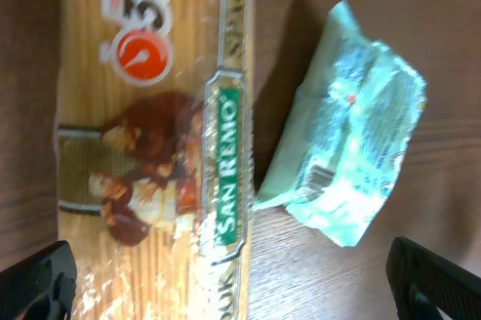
The end effector points straight at the green packet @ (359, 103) after shifting 74 millimeters right and 13 millimeters up.
In the pointing direction, the distance still to close between the jaws and the green packet is 103 millimeters.
